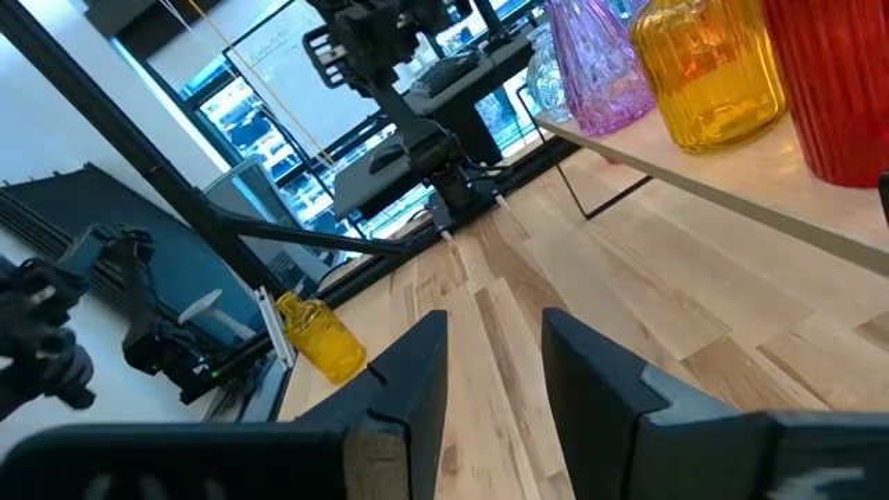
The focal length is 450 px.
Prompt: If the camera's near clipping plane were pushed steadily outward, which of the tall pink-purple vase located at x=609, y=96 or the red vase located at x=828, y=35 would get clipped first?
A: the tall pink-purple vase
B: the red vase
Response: B

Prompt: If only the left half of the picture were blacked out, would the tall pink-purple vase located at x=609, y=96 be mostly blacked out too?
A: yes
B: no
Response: B

